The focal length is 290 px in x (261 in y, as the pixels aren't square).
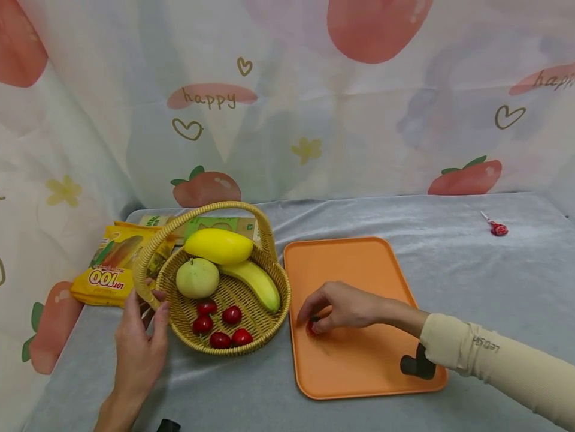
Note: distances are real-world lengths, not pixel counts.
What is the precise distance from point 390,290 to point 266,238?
0.250 metres

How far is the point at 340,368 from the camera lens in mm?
436

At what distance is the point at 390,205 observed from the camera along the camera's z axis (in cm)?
69.3

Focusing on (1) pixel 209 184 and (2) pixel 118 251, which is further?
(1) pixel 209 184

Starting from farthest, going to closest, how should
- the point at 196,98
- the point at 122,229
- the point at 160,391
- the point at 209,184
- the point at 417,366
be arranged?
the point at 209,184 → the point at 122,229 → the point at 196,98 → the point at 160,391 → the point at 417,366

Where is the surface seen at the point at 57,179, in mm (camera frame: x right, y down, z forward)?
(-414, -73, 502)

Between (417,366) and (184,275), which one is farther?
(184,275)

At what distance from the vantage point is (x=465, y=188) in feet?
2.322

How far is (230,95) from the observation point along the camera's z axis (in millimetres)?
494

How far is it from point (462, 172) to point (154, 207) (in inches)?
28.51

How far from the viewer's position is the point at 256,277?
514 millimetres

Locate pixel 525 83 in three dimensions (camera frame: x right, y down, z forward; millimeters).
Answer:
(404, -251, 511)

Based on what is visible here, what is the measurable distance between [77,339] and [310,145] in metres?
0.565

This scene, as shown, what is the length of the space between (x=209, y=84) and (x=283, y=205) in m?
0.333

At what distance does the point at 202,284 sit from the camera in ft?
1.551

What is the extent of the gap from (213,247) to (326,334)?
24.6 cm

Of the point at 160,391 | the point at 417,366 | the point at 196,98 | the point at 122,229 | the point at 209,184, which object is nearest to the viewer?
the point at 417,366

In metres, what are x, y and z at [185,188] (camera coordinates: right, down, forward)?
(-0.237, -0.070, 0.661)

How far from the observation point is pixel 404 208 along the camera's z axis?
0.688 m

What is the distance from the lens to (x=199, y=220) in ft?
2.081

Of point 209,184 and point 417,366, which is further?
point 209,184

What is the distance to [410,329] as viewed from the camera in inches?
14.18

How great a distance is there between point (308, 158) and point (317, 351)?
1.303ft
